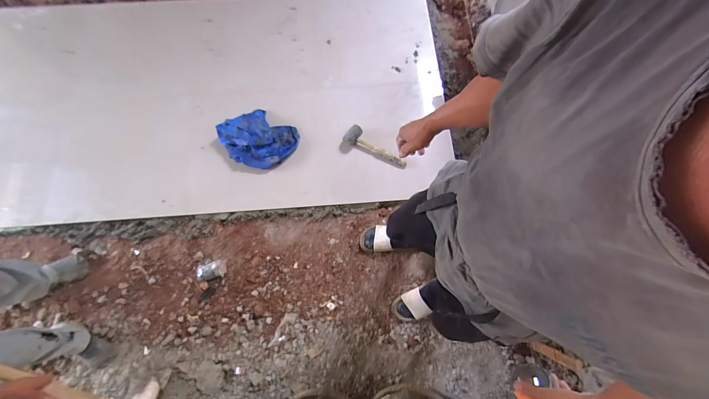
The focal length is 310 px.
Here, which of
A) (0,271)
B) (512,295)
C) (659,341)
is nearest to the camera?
(659,341)

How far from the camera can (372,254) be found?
4.296 feet

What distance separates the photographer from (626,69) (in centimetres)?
18.8

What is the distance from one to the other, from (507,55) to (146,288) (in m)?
1.459

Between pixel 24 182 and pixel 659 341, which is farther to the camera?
pixel 24 182

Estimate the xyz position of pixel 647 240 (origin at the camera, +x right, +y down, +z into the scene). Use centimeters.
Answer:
(16.8, 2.3, 17.8)

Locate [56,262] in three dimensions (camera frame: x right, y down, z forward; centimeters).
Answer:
(-116.5, 24.7, 122.8)

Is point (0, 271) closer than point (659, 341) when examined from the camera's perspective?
No

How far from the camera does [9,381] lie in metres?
0.857

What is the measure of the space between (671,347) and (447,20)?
178.1cm

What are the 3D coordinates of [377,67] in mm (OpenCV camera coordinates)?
(113, -655, 1557)

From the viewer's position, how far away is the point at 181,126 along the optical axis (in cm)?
139.7

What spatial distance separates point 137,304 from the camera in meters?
1.242

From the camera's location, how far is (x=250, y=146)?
1.373m

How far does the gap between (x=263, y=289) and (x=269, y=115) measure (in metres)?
0.785

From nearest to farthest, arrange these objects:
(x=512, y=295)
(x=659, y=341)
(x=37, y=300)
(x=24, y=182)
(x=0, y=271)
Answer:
1. (x=659, y=341)
2. (x=512, y=295)
3. (x=0, y=271)
4. (x=37, y=300)
5. (x=24, y=182)

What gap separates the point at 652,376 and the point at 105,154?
1813 millimetres

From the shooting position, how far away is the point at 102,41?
151.0cm

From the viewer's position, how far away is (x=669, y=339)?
7.57 inches

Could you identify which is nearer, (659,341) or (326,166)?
(659,341)

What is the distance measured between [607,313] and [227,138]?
1.413 metres

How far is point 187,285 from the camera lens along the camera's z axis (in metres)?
1.268

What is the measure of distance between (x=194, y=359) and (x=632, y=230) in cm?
138.3
